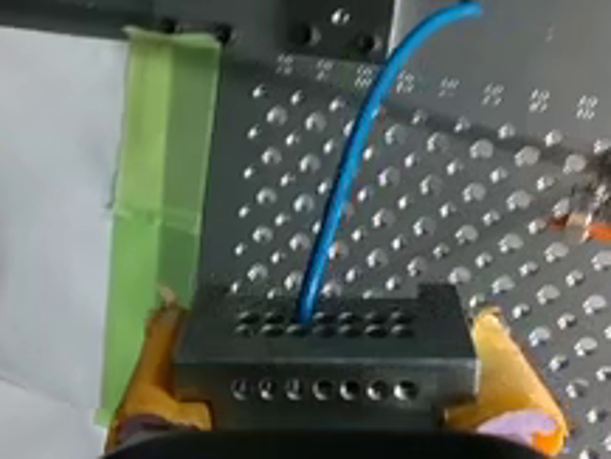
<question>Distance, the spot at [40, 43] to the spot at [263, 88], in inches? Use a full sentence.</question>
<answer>distance from the spot at [40, 43] to the spot at [263, 88] is roughly 5.0 in</answer>
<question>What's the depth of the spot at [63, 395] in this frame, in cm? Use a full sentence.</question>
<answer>The depth of the spot at [63, 395] is 47.9 cm.</answer>
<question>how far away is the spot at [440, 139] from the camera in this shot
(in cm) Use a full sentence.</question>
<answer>In this image, the depth of the spot at [440, 139] is roughly 38.7 cm.</answer>
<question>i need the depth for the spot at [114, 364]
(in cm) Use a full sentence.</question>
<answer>Seen from the camera, the spot at [114, 364] lies at a depth of 46.4 cm.</answer>
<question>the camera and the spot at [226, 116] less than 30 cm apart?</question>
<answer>No.</answer>
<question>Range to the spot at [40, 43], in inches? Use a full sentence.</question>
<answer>From the lens, the spot at [40, 43] is about 17.6 in away.</answer>
